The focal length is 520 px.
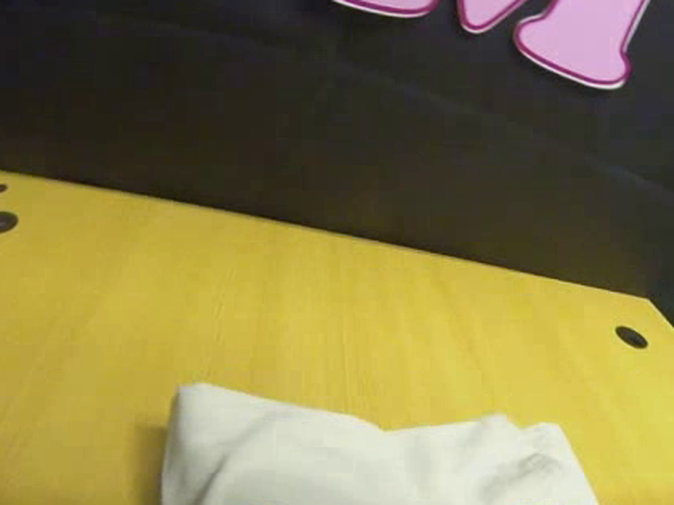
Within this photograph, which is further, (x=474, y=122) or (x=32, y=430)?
(x=474, y=122)

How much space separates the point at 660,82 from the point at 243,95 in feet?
1.487

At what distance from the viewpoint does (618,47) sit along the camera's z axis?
0.436 meters

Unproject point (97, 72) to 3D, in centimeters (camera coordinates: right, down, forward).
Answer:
(-26.3, -22.2, 48.3)

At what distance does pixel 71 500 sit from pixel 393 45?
505mm

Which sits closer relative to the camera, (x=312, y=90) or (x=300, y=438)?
(x=300, y=438)

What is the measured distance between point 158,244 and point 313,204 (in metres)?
0.192

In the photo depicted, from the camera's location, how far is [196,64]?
489 millimetres

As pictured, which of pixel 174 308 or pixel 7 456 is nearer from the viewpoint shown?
pixel 7 456

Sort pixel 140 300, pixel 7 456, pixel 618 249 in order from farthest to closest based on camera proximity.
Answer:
pixel 618 249 > pixel 140 300 > pixel 7 456

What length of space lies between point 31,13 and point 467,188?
0.551 meters

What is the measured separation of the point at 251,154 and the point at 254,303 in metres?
0.200

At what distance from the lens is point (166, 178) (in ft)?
1.925

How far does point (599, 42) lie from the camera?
1.429ft

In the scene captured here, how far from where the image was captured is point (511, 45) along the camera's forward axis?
0.454m

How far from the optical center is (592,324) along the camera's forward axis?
629 mm

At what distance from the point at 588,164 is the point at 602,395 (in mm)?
304

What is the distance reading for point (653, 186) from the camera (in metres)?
0.554

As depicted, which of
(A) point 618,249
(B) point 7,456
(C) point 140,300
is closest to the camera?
(B) point 7,456

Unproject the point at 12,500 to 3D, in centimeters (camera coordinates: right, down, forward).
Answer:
(-20.6, 16.3, 23.3)

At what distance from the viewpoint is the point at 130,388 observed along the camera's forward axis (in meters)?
0.351

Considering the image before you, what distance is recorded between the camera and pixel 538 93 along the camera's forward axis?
48.8 centimetres

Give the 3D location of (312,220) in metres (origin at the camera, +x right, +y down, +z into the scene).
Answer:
(-0.031, -0.045, 0.631)
